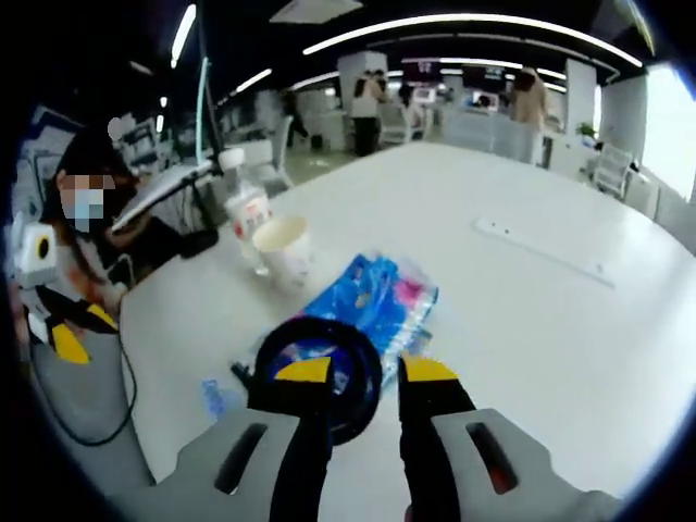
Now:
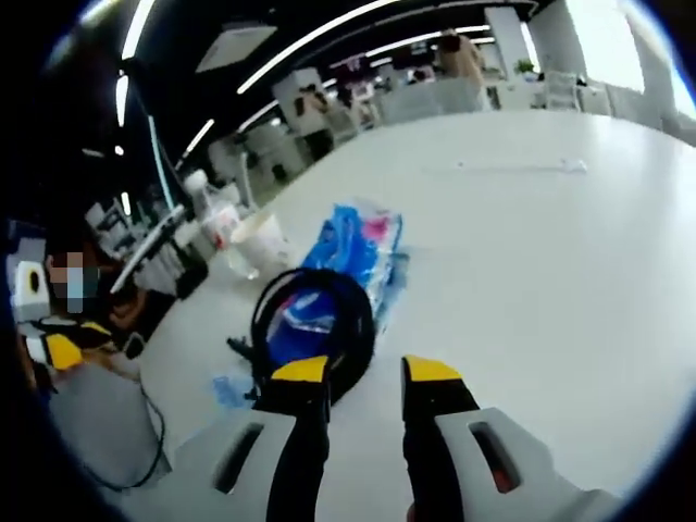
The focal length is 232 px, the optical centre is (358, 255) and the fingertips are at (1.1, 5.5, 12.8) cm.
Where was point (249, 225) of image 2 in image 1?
[276, 230]
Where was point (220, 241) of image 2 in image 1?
[240, 231]
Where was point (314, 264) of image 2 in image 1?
[336, 312]
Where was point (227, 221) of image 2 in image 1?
[255, 214]
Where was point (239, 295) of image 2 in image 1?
[246, 289]
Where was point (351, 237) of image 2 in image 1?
[384, 296]
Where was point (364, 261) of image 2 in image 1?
[389, 324]
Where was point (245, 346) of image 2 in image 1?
[247, 374]
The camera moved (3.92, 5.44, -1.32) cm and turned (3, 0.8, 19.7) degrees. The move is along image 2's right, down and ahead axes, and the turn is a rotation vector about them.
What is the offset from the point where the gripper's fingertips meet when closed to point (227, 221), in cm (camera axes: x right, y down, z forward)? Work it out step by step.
In image 1: (255, 214)
Lens distortion: too large to triangulate
Depth by eye ≈ 27.5 cm
Right of the camera ≈ -17.7 cm
Down from the camera ≈ -4.6 cm
Offset = (right, down, depth) − fingertips = (-17.7, -4.6, 27.5) − (1.1, 5.5, 12.8) = (-18.8, -10.1, 14.7) cm
Would closing now pinch that exact spot? no
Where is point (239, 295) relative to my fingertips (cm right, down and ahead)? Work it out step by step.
In image 1: (246, 289)
Lens distortion: small
Without the rotation = (246, 289) rotated by (-3, -0.8, -19.7) degrees = (261, 339)
Parallax in y = 339 − 295 = 44 px
Pixels from centre = 339 − 255 = 84 px
Depth = (focal length × move down − pixels from centre × move ahead) ÷ parallax = (232 × 5.44 − 84 × (-1.32)) ÷ 44 = (1262.08 − (-110.88)) ÷ 44 = 1372.96 ÷ 44 = 31.2 cm
Right of the camera ≈ -18.0 cm
Down from the camera ≈ 6.0 cm
Offset = (right, down, depth) − fingertips = (-18.0, 6.0, 31.2) − (1.1, 5.5, 12.8) = (-19.1, 0.5, 18.4) cm
Would closing now pinch that exact spot? no
